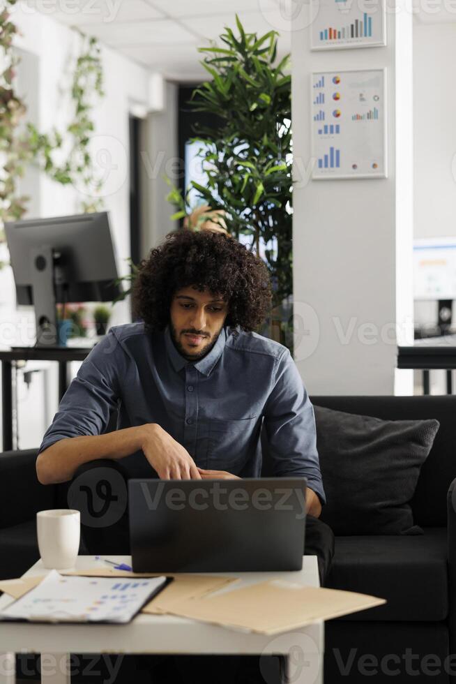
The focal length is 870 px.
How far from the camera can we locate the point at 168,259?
215 cm

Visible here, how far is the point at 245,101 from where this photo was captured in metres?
3.11

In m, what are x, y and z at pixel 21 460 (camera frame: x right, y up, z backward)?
(-0.58, -0.33, -2.43)

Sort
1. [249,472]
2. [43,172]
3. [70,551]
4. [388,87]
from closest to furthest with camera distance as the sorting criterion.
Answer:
[70,551] → [249,472] → [388,87] → [43,172]

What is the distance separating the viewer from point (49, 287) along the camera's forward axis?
3768 millimetres

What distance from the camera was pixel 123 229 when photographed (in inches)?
269

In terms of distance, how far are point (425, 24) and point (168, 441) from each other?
4803 millimetres

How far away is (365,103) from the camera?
9.31ft

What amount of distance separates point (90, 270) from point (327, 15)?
1497 mm

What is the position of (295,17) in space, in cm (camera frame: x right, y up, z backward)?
(22, 107, -287)

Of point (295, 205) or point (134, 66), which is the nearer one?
point (295, 205)

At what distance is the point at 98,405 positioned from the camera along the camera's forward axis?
6.62 feet

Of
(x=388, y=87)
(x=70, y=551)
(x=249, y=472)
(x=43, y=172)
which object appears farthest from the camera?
(x=43, y=172)

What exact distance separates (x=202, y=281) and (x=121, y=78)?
5.04 meters

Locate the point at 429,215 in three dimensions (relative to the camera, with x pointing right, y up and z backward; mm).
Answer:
(1341, 844, -5777)

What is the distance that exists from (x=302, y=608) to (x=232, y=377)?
0.90 meters

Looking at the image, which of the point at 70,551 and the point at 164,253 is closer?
the point at 70,551

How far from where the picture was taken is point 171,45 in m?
6.32

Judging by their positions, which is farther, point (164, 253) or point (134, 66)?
point (134, 66)

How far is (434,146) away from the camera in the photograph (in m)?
5.74

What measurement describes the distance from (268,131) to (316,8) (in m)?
0.46

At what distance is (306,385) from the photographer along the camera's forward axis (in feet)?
9.61

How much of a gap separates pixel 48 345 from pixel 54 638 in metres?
2.63
